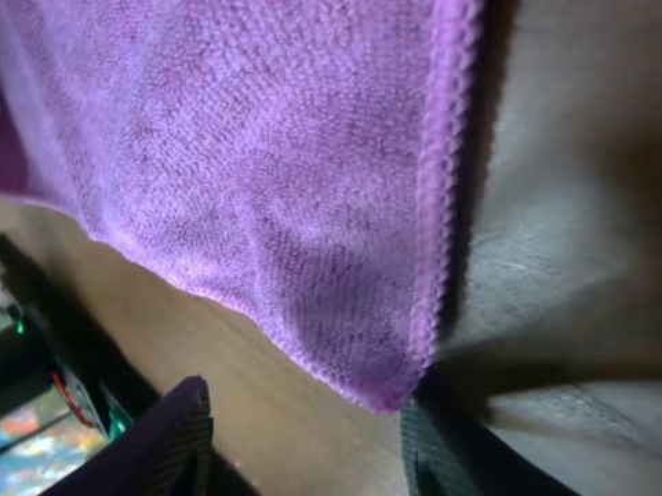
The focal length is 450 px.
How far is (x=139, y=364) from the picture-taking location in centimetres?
26.6

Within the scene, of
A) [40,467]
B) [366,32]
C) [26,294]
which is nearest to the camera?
[366,32]

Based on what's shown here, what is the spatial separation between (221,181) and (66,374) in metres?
0.28

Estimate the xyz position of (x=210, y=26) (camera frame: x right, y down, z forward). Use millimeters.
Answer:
(-24, -44, 86)

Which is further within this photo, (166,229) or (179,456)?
(166,229)

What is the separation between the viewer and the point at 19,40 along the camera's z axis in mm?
163

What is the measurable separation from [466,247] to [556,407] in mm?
29

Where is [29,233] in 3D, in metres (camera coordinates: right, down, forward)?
(-0.244, -0.012, 0.346)

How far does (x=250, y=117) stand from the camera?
9.0 centimetres

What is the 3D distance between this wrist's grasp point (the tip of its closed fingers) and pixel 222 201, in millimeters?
52

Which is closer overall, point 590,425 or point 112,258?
point 590,425

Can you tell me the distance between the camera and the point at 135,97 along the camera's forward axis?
118 millimetres

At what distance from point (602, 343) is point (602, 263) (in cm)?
1.2

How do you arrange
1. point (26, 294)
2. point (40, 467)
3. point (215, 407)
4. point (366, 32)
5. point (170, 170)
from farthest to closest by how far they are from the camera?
point (40, 467), point (26, 294), point (215, 407), point (170, 170), point (366, 32)

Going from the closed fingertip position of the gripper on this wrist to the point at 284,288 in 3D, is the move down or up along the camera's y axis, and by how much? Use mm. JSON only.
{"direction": "up", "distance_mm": 25}

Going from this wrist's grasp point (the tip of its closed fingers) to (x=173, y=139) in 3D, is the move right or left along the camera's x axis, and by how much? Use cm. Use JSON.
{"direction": "left", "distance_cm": 3.4}

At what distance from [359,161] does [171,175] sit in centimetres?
6.3

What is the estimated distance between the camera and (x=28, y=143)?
21.1 centimetres

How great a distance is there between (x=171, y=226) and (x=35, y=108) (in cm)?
11.1

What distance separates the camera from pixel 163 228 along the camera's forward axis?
0.13 metres

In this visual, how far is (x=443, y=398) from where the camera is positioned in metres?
0.08

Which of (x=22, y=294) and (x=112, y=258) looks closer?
(x=112, y=258)

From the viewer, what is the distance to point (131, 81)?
0.12 m

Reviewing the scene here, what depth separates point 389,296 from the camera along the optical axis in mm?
84

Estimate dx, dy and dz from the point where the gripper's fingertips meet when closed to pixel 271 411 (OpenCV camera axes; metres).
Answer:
(-0.015, 0.023, 0.061)

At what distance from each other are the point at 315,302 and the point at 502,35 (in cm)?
6.1

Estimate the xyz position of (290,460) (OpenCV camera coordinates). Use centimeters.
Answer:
(-1.5, 7.8, 16.4)
